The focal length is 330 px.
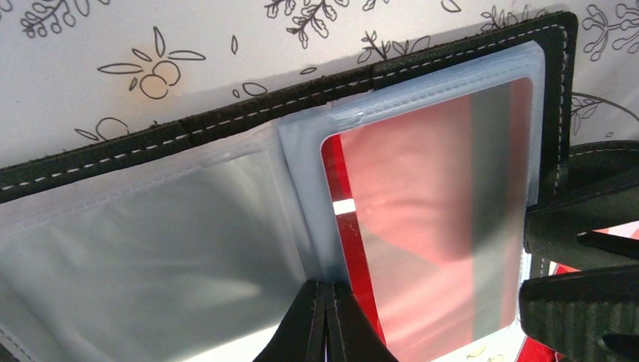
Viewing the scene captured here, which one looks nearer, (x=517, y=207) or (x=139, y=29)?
(x=139, y=29)

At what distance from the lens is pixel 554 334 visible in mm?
75

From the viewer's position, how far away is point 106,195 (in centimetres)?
7.0

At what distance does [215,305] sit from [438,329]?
6.8cm

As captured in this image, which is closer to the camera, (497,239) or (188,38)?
(188,38)

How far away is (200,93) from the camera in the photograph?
6.9 centimetres

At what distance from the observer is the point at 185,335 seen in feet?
0.287

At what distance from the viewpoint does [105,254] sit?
0.074 m

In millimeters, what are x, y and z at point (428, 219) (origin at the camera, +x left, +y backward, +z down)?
(-28, -84, 10)

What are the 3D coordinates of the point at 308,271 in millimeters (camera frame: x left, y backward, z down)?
(3, -87, 24)

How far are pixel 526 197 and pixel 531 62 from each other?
37mm

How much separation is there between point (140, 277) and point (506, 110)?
0.098m

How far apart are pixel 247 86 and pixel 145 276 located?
0.052 m

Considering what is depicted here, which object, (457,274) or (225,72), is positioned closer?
(225,72)

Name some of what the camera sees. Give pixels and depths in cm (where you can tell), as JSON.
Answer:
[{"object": "clear sleeve", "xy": [301, 189]}, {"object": "card holder", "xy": [227, 124], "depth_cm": 7.1}]

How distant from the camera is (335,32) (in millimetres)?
72

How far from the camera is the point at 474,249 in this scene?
93mm

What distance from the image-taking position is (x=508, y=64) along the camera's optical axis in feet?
0.247
